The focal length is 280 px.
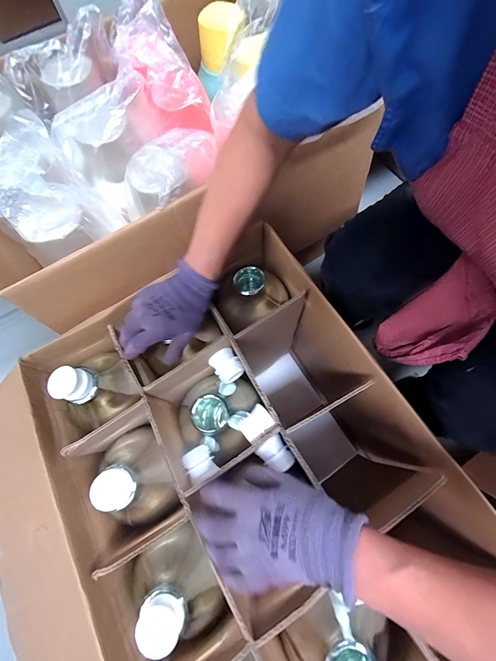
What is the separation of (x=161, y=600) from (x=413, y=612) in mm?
257

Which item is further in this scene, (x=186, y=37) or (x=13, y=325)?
(x=13, y=325)

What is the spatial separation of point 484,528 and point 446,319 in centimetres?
25.3

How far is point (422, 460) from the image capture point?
394 millimetres

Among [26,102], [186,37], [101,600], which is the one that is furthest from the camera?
[186,37]

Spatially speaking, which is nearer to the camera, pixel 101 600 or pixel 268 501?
pixel 268 501

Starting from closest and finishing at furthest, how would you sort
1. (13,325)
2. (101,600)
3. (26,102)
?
(101,600) < (26,102) < (13,325)

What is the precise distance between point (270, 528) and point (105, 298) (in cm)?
38.7

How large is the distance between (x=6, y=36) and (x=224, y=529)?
2.282 metres

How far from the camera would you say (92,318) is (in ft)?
1.408

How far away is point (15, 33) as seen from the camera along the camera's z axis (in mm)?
1380

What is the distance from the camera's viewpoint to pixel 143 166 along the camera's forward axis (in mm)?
390

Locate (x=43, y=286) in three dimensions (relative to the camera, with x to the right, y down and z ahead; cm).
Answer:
(-27.9, -6.0, 38.8)

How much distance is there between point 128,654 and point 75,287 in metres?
0.461

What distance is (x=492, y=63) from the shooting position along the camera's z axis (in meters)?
0.177

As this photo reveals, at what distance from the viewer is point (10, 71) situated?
0.532m

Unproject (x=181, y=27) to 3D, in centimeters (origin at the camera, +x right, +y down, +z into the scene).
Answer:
(-14.7, -67.6, 63.1)

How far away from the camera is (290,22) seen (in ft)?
0.794

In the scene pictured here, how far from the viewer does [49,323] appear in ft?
1.410

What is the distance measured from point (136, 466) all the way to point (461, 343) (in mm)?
440

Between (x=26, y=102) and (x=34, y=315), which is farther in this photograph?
(x=26, y=102)

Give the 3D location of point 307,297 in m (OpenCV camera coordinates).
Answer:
(0.097, -0.053, 0.458)

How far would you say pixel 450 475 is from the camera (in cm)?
33.5
